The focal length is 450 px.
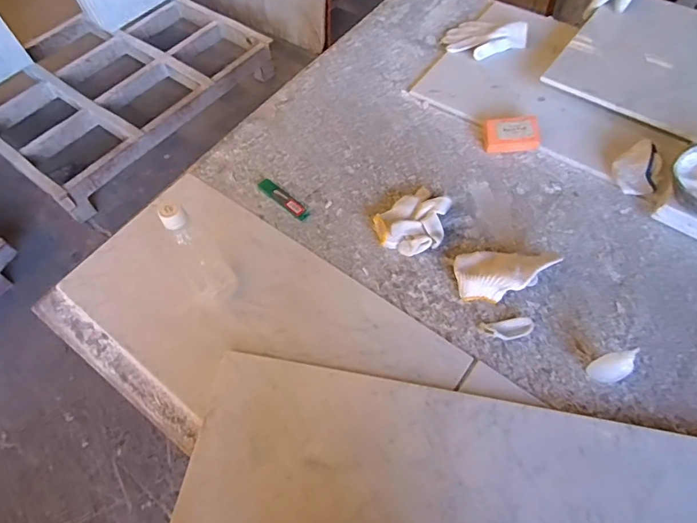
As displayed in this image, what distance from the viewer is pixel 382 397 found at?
62.0 cm

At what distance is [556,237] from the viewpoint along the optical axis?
2.519 ft

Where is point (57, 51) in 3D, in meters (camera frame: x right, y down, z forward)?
(-1.426, -1.023, 2.140)

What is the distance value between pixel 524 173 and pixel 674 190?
0.222 metres

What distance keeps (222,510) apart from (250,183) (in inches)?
21.09

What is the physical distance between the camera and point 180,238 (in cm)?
58.9

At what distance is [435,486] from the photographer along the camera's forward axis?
566 mm

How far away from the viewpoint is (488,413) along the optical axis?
1.992 ft

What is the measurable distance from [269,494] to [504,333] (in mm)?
393

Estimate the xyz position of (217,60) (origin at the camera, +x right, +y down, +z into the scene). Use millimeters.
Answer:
(-663, -1010, 2241)

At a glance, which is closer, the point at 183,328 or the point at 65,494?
the point at 183,328

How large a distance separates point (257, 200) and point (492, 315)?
1.459ft

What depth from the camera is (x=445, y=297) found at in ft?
2.360

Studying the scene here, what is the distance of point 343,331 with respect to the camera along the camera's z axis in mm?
684

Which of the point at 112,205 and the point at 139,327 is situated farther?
the point at 112,205

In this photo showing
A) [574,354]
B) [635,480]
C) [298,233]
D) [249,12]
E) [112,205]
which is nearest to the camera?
[635,480]

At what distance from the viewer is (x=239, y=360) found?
65.6 cm

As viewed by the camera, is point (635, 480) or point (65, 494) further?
point (65, 494)

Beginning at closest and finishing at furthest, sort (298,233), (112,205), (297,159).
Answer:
(298,233), (297,159), (112,205)

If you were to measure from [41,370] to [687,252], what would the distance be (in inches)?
69.21

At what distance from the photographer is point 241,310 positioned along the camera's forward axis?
70.0 cm

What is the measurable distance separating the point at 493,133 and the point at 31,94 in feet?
6.772

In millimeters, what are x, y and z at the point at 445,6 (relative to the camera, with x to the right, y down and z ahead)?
(236, -628, 1121)
